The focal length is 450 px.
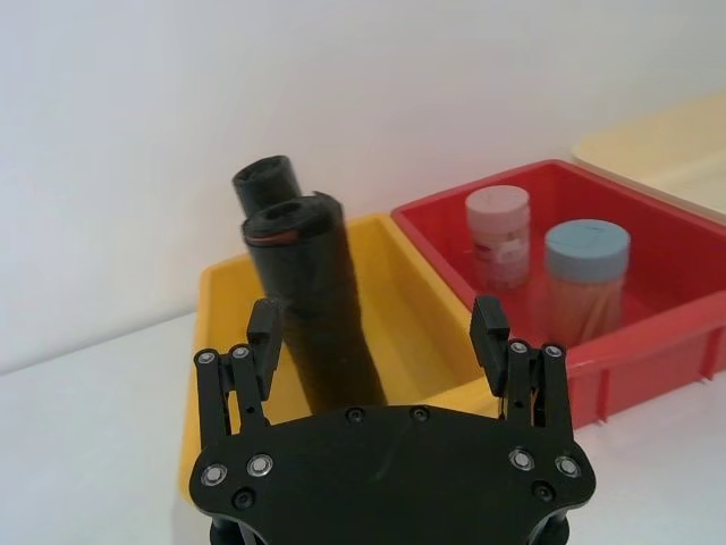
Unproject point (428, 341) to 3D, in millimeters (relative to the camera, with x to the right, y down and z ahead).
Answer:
(53, 52, 367)

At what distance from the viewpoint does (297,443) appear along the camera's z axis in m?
0.107

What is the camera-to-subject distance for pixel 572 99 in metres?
0.491

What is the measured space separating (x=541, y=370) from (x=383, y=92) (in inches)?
14.39

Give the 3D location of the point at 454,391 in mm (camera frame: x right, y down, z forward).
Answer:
(47, 59, 232)

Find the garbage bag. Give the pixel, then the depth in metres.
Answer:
(312, 308), 0.232 metres

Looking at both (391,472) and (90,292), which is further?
(90,292)

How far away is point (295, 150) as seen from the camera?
1.454 feet

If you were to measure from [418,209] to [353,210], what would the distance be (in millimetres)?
87

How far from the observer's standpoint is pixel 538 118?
491mm

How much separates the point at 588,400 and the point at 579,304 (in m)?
0.068

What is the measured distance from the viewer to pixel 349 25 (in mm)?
403

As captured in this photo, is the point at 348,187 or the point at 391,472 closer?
the point at 391,472

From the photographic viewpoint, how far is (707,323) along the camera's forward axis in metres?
0.236

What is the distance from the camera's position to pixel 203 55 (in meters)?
0.386

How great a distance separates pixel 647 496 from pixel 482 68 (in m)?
0.394

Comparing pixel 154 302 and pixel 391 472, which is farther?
pixel 154 302

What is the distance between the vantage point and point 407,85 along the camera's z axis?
441mm
